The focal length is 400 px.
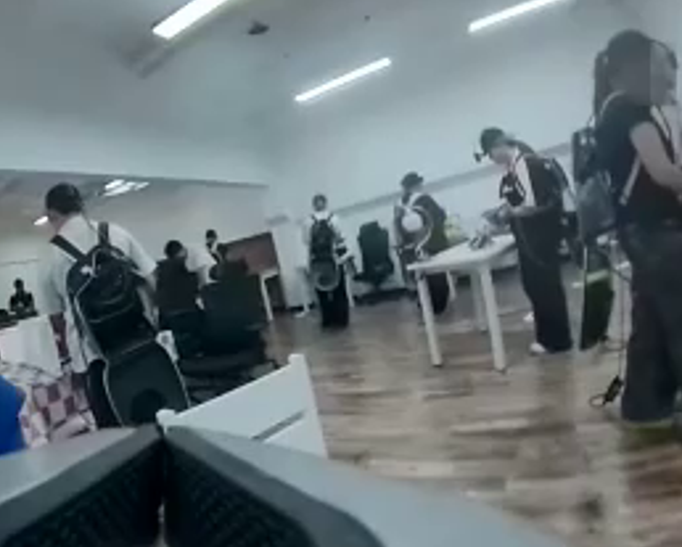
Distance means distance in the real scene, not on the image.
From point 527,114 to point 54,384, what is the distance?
5.704 m

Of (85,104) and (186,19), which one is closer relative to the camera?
(186,19)

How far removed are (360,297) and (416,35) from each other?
3.789 metres

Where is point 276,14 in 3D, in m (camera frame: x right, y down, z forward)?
(-0.495, -2.689, 3.693)

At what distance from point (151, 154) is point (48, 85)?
4.459ft

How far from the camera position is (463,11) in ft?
15.411

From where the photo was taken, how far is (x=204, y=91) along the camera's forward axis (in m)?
4.740

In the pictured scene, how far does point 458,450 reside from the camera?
6.458 feet

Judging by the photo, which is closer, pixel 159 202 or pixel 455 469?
pixel 455 469

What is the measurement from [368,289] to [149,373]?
503.0 centimetres

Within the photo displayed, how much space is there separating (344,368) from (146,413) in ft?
7.061

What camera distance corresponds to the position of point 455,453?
195.8 cm

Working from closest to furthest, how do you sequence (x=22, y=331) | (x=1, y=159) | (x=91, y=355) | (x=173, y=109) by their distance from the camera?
1. (x=91, y=355)
2. (x=22, y=331)
3. (x=1, y=159)
4. (x=173, y=109)

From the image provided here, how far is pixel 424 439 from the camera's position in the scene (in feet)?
6.985

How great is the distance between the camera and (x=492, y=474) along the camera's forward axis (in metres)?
1.728

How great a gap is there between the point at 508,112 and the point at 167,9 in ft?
14.040

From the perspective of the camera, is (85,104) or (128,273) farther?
(85,104)

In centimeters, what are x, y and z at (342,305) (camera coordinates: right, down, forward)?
(2.2, 39.9, 524.6)

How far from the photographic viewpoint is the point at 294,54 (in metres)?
4.610

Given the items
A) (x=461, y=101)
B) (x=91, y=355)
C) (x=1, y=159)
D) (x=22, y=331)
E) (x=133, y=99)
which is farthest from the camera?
(x=461, y=101)

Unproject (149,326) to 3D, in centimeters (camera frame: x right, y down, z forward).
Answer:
(-77.9, 24.0, 153.5)

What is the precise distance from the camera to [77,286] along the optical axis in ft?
4.288

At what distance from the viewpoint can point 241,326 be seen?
263.9cm
